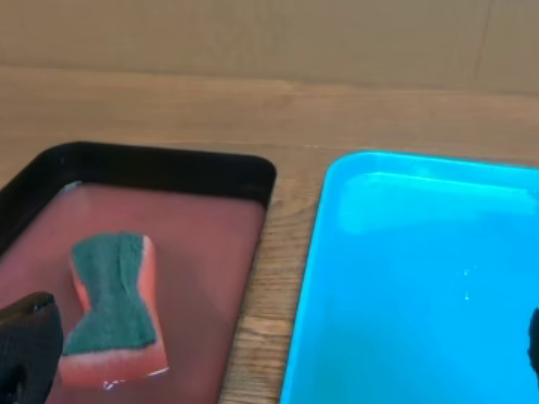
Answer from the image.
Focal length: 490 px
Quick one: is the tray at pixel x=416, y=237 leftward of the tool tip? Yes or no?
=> No.
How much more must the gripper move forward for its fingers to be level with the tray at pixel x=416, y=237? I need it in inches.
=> 8.9 inches.
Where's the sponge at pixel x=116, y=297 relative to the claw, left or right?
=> Left.
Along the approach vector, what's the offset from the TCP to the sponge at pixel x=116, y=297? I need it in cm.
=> 13.7 centimetres.
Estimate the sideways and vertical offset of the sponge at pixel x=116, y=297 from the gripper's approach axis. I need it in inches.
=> 4.0 inches left; 4.8 inches down.
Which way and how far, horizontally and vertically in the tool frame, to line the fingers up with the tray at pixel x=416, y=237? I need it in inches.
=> 3.5 inches right; 5.8 inches down.
